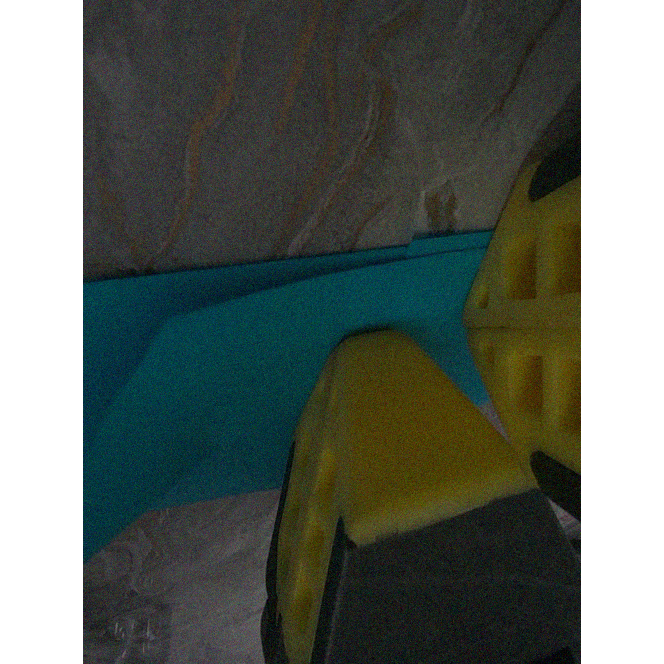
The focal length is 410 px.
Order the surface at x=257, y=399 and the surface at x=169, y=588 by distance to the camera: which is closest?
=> Of the surface at x=169, y=588 and the surface at x=257, y=399, the one nearer the lens is the surface at x=257, y=399.
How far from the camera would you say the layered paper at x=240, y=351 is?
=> Along the camera's viewing axis, the layered paper at x=240, y=351 is 8 centimeters out.
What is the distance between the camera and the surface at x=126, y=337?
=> In camera coordinates, the surface at x=126, y=337 has a depth of 8 centimeters.
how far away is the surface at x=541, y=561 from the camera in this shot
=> Measured from the camera, the surface at x=541, y=561 is 7 centimeters away.
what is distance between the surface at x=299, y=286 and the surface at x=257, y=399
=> The real-world distance between the surface at x=299, y=286 and the surface at x=257, y=399 is approximately 4 centimeters.
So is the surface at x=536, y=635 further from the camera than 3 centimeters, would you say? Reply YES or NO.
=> YES
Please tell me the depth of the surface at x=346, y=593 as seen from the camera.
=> Judging by eye, the surface at x=346, y=593 is 6 centimeters from the camera.
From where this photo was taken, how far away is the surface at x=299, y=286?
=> The camera is separated from the surface at x=299, y=286 by 7 centimeters.
